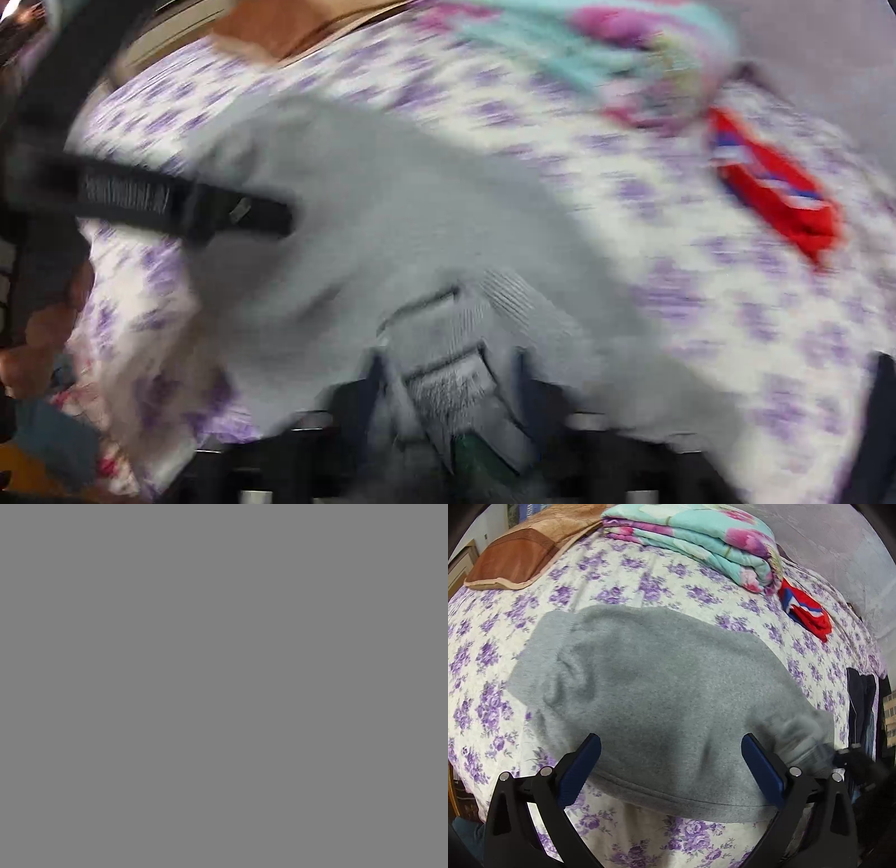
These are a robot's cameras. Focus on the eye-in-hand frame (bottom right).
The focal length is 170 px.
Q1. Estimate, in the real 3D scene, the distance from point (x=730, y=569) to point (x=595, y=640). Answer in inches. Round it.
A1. My estimate is 12in.

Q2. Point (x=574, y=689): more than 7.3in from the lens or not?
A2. no

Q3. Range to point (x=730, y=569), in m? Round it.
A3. Maybe 0.28m.

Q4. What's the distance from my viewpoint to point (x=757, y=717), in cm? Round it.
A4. Roughly 20cm.

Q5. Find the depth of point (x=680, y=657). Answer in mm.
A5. I'd say 189mm.

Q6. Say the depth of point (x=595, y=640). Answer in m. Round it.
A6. The camera is 0.16m from point (x=595, y=640).

